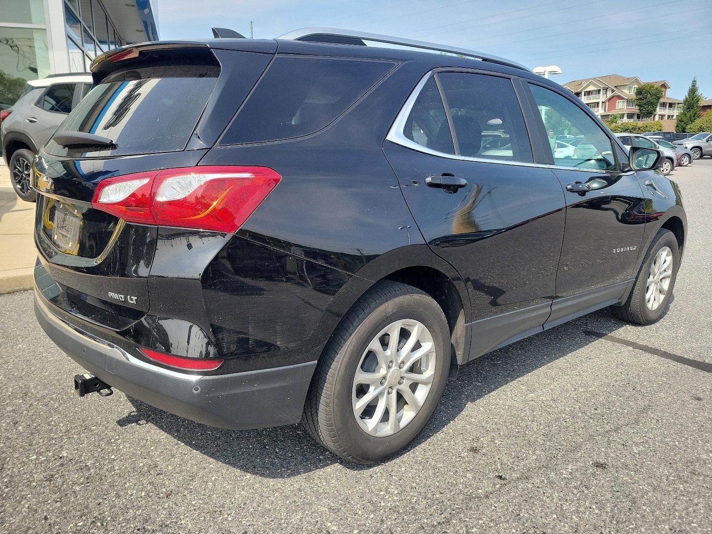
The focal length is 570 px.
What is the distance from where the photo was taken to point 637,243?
157 inches

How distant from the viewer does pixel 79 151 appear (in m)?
2.28

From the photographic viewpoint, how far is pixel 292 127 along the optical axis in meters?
2.15

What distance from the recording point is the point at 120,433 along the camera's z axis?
8.87 ft

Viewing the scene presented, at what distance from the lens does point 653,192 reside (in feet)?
13.5

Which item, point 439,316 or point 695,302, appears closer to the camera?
point 439,316

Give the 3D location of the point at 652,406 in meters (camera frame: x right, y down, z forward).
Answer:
(1.63, 0.77, 3.11)

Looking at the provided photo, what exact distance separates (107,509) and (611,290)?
10.8 feet

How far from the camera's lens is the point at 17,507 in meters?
2.15

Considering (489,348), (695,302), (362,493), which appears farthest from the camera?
(695,302)

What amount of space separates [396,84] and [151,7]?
20.0 m

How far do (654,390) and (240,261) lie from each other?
2657 millimetres

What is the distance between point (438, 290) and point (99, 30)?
22.1 m

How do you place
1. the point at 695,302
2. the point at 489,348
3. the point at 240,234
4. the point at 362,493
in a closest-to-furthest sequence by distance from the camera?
the point at 240,234
the point at 362,493
the point at 489,348
the point at 695,302

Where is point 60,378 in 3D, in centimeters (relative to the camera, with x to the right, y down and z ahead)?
(-172, 65, 330)

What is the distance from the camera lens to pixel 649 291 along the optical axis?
436 cm

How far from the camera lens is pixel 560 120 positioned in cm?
353

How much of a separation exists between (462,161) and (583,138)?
1.46 meters

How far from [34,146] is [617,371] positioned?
8704 mm

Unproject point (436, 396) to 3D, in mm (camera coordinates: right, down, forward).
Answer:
(380, 612, 2682)

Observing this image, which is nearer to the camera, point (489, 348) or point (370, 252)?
point (370, 252)

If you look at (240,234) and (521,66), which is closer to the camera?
(240,234)

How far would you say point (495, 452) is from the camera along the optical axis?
262 cm
